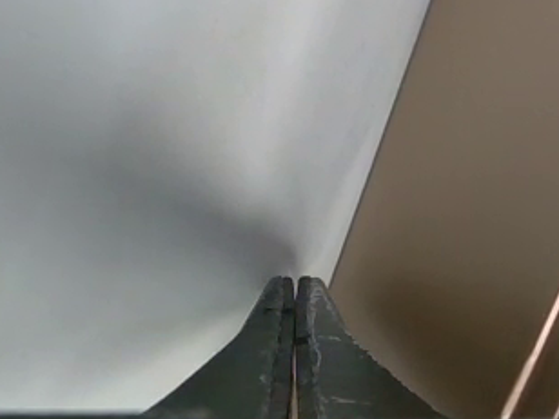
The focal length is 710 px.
Estimate how far from the lens the spot at (472, 44) is. No need to be exact. 14 centimetres
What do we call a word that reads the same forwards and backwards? It is called a palindrome.
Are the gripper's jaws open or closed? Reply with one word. Closed
Which of the two, the point near (514, 131) or the spot at (267, 278), is further from the camera? The spot at (267, 278)
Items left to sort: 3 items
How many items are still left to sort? 3 items
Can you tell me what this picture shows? It is a close-up of dark, pointed gripper jaws in front of a smooth whitish-grey surface, with a plain brown area on the right.
